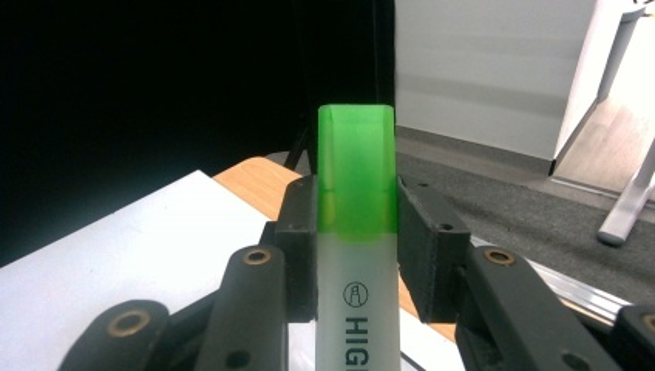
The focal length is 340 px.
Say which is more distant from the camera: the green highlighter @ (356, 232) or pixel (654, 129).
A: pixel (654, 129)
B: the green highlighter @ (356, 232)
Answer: A
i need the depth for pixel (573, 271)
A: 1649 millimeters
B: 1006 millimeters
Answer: B
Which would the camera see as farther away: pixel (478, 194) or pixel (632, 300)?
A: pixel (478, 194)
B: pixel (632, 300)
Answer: A
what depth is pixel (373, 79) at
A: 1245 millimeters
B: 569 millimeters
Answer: A
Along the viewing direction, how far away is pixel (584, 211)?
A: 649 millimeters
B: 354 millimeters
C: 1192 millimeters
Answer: C
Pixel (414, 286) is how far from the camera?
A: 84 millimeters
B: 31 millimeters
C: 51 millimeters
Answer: A
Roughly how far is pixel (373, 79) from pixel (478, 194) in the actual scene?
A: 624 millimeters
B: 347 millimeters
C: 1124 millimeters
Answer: A
